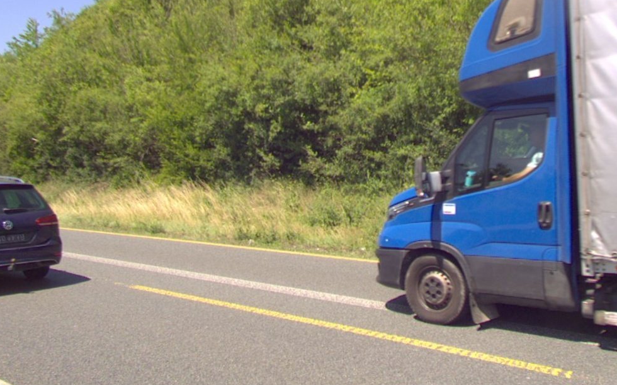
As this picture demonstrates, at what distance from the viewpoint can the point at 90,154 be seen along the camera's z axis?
2518 cm

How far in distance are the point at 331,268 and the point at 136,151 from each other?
48.5 ft

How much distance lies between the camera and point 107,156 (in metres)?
24.9

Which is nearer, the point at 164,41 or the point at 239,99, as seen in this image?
the point at 239,99

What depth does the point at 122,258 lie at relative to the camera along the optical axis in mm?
7103

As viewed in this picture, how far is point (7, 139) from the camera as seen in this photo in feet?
98.7

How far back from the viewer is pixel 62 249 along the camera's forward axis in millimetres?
6704

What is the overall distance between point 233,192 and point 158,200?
2.46m

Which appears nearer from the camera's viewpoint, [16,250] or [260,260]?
[16,250]

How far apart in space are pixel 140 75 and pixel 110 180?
4.21 meters

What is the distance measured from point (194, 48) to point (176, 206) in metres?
4.97

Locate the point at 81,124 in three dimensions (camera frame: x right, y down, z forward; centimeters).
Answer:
(-875, -257, 2454)

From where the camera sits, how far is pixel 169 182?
20923 millimetres

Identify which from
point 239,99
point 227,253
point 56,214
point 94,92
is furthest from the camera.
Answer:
point 94,92

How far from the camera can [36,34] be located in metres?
49.3

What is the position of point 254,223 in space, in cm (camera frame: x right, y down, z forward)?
(-134, 72, 1543)

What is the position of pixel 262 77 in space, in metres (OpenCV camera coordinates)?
(-1.26, -3.03, 16.86)

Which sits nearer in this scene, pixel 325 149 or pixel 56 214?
pixel 56 214

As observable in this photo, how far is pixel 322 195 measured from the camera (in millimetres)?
16051

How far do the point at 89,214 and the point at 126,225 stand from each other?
0.47 meters

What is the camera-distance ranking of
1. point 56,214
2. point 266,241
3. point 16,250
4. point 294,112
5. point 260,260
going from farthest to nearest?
point 294,112
point 266,241
point 260,260
point 56,214
point 16,250

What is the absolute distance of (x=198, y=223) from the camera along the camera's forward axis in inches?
668

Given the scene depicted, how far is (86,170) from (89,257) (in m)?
19.5
